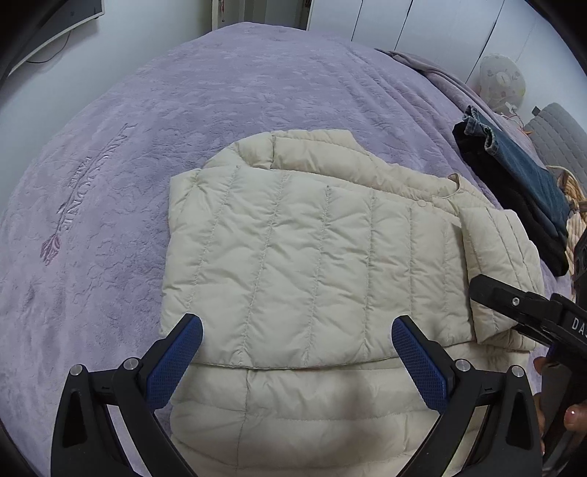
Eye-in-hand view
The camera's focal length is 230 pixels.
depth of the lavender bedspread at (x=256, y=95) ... 0.32 metres.
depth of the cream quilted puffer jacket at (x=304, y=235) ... 0.17 metres.
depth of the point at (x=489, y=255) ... 0.16 metres.
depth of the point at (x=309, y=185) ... 0.19 metres.
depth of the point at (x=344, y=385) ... 0.13 metres.
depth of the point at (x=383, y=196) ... 0.21 metres.
